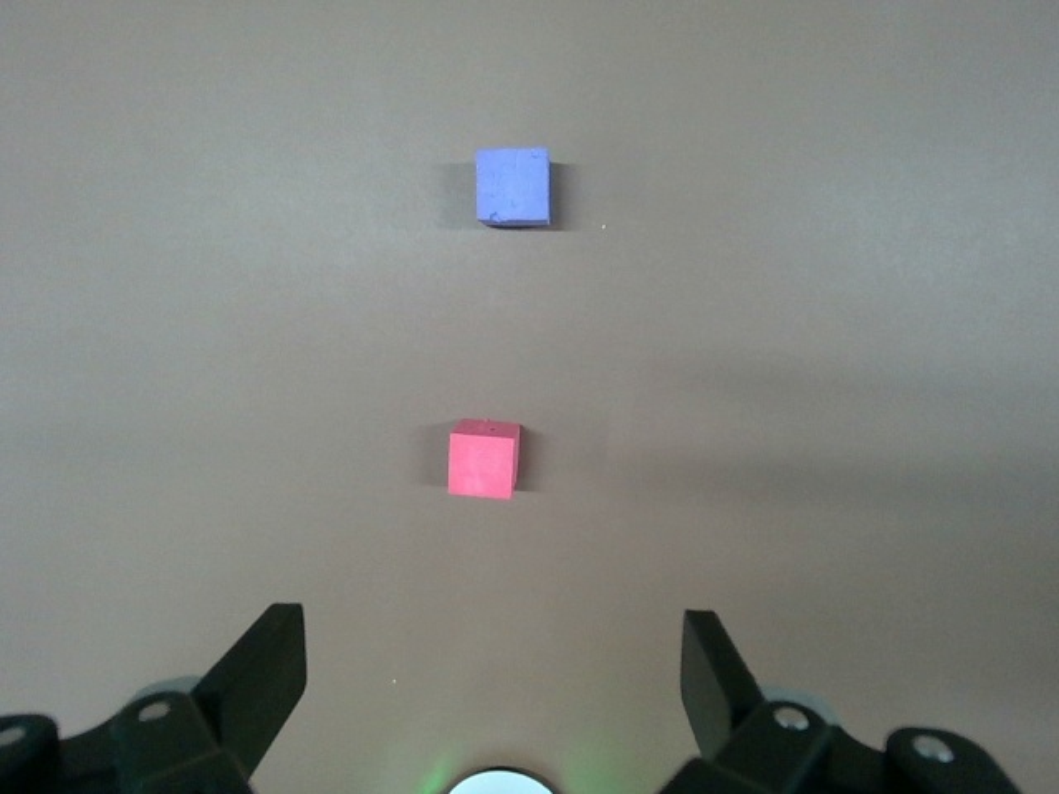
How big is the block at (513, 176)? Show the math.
True span ≈ 6.3 cm
Edge pixels: (513, 149), (513, 225)
Span in the image = 225 - 149 = 76 px
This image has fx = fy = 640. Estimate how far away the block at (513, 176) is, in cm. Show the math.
Depth = focal length · true span / span in the image = 640 · 6.3 / 76 = 53.1 cm
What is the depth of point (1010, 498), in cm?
62.7
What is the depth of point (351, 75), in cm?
59.2
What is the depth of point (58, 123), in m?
0.61
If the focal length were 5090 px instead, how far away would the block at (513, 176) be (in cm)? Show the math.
Depth = focal length · true span / span in the image = 5090 · 6.3 / 76 = 421.9 cm
